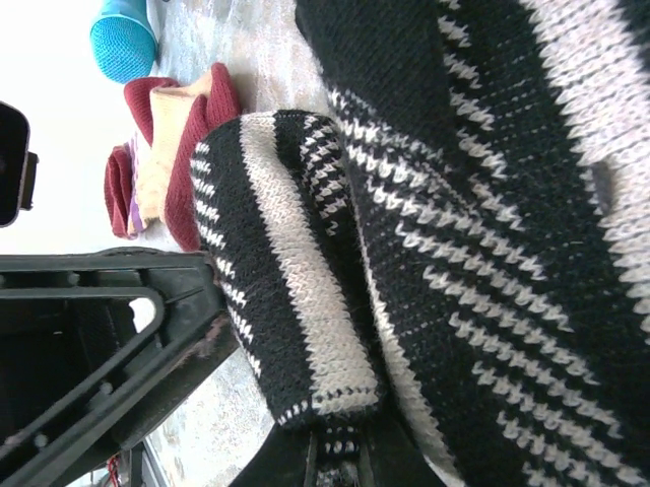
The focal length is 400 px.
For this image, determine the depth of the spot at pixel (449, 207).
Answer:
6.6 centimeters
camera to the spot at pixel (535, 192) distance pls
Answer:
6.4 centimeters
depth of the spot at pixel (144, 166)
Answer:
30.0 centimeters
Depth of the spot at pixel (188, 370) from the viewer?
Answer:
12.4 centimeters
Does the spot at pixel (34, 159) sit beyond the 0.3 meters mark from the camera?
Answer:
No
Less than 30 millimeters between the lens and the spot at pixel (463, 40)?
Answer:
No
